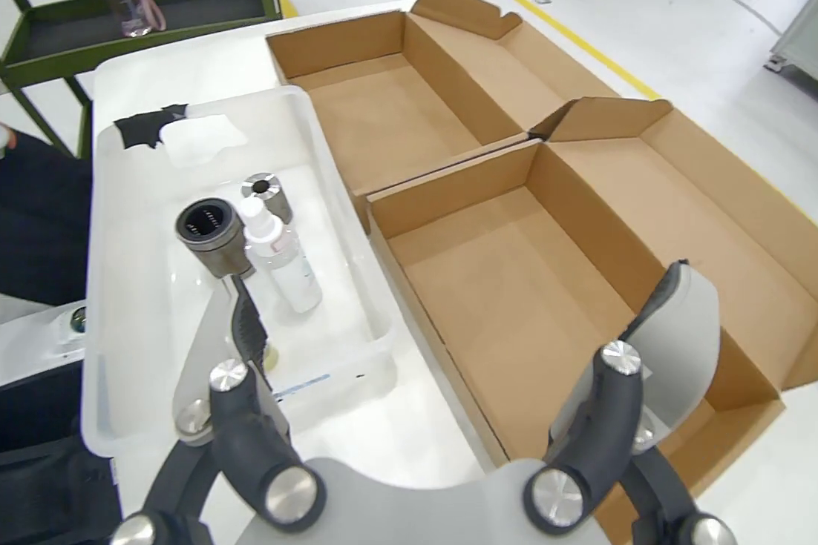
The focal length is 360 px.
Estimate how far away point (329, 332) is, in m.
0.332
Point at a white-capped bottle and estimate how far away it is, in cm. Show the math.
Location: (272, 249)
Edges: (255, 265), (299, 243)
Size in pixels = √((299 − 255)² + (265 − 243)²) = 49 px
Actual size ≈ 3.6 cm
Distance = focal length × actual size / size in pixels = 360 × 3.6 / 49 = 26.4 cm
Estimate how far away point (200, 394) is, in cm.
8.3
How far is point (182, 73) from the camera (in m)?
0.522
